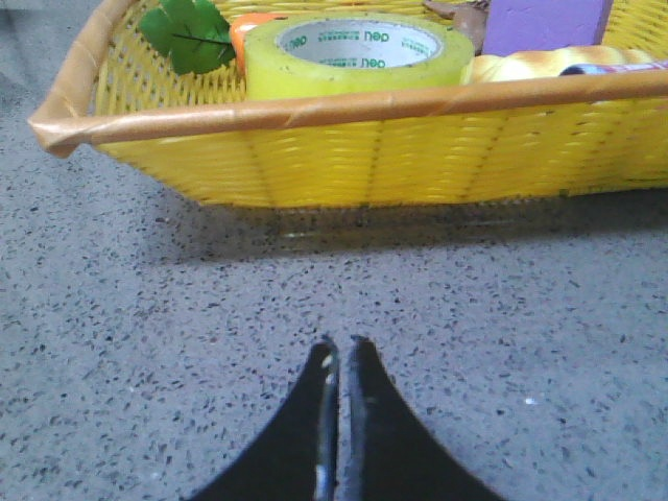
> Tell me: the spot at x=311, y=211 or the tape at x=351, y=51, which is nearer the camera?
The spot at x=311, y=211 is closest.
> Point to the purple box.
x=548, y=24
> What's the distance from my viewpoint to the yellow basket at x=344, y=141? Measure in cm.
It's 17.8 cm away.
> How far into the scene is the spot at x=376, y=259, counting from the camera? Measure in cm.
20.9 cm or so.
